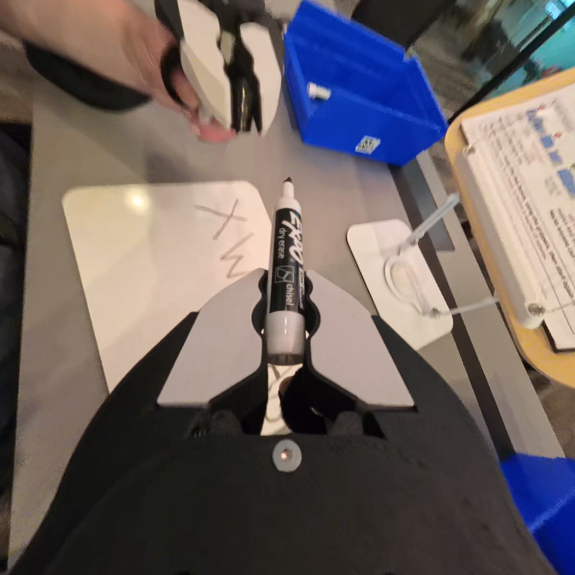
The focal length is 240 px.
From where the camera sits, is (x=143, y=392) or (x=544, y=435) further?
(x=544, y=435)

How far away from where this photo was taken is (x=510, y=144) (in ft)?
0.92

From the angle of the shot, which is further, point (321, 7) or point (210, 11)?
point (321, 7)

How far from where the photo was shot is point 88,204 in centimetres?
26.4

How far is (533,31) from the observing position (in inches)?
143.05

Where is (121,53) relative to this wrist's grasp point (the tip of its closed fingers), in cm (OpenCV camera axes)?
(-16.6, -22.7, 9.8)

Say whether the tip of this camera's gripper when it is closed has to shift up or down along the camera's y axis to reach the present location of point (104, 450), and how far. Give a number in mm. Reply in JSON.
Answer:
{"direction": "down", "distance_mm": 44}

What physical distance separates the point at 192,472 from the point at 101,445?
0.02m

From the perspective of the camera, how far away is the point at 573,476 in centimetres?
30.6

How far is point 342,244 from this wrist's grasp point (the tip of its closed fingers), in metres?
0.28

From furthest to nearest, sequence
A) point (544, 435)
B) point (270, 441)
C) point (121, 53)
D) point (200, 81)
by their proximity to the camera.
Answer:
1. point (544, 435)
2. point (121, 53)
3. point (200, 81)
4. point (270, 441)

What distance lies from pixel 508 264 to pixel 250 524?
12.32 inches

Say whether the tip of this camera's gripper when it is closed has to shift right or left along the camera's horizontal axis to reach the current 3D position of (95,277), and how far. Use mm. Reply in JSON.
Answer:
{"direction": "left", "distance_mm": 194}

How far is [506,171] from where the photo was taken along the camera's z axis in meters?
0.28

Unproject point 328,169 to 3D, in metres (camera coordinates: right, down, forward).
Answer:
(0.076, -0.220, 0.447)

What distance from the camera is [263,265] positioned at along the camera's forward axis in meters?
0.33

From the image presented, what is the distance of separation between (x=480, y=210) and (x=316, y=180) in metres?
0.25

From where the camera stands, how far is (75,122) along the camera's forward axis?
288 millimetres

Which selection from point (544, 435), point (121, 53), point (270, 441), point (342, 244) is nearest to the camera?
point (270, 441)

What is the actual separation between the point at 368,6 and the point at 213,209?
4.685 feet

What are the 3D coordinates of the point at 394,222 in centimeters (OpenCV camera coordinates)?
(20.9, -12.7, 47.2)

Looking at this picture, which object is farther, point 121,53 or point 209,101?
point 121,53

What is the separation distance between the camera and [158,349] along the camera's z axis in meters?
0.08

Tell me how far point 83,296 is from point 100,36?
0.849ft

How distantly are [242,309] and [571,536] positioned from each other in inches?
23.71

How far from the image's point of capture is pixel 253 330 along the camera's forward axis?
0.09 m

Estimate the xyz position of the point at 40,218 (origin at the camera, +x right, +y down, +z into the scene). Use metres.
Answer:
(-0.248, -0.069, 0.243)
